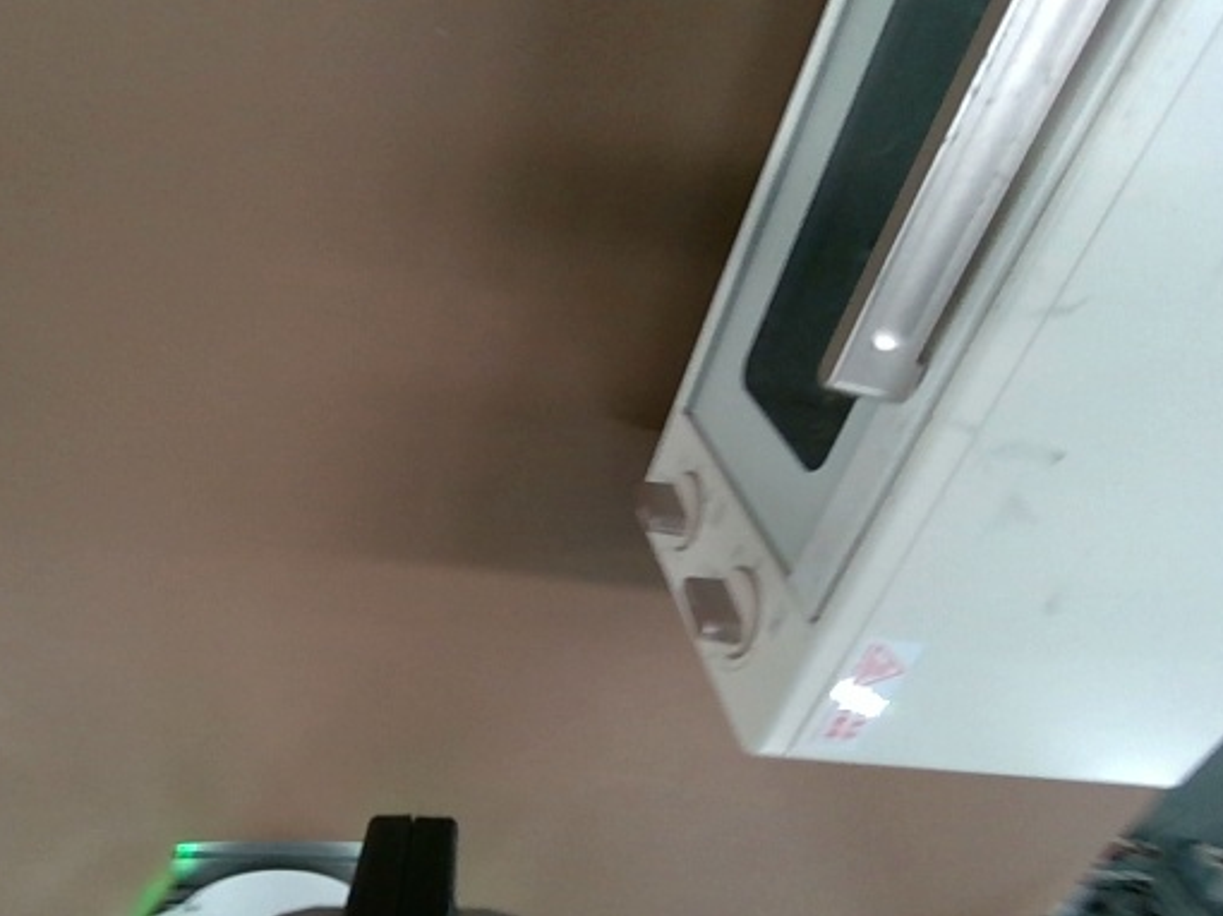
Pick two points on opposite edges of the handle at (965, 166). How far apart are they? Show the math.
True size ≈ 2.5 cm
Opposite edges: (924, 146), (1008, 188)
Size in pixels = sqrt((1008 - 924)^2 + (188 - 146)^2) = 94 px
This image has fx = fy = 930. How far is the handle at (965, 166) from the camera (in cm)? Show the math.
Distance from the camera = focal length * true size / size in pixels = 930 * 2.5 / 94 = 24.7 cm
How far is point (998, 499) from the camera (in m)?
0.286
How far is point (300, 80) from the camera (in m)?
0.380
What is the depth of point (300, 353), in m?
0.448
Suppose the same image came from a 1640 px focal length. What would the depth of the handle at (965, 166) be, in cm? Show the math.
Distance from the camera = focal length * true size / size in pixels = 1640 * 2.5 / 94 = 43.6 cm
